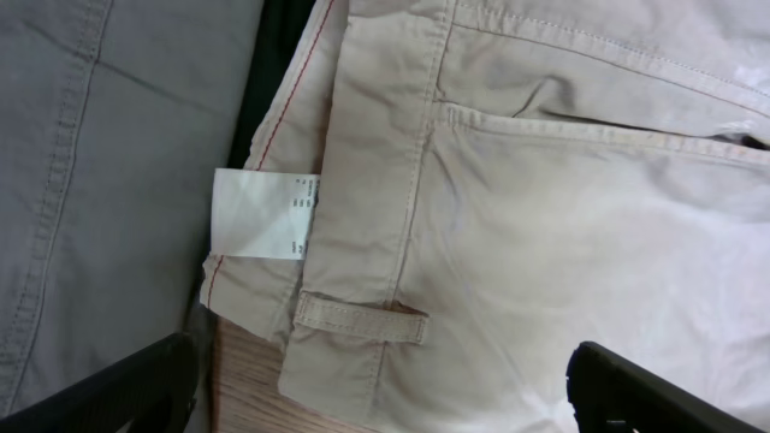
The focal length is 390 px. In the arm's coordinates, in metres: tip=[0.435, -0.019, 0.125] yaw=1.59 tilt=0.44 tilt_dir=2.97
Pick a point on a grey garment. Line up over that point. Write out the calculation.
Grey garment: at (124, 70)
Going straight down, the gripper lands at: (367, 279)
Offset right in the image ~ -0.113 m
Offset up in the image ~ 0.099 m
Image right, in the arm's axes = (cos(yaw), sin(yaw)) = (cos(1.59), sin(1.59)) = (-0.019, 1.000)
Image up, in the arm's axes = (-sin(yaw), cos(yaw)) = (-1.000, -0.019)
Move = offset right * image right + offset up * image up = -0.113 * (-0.019, 1.000) + 0.099 * (-1.000, -0.019) = (-0.097, -0.115) m
New position = tip + move = (0.435, -0.019) + (-0.097, -0.115) = (0.338, -0.134) m
Length of the move = sqrt((-0.097)**2 + (-0.115)**2) = 0.150 m
Lined up before moving (within 0.02 m)? 0.150 >= 0.02, so no
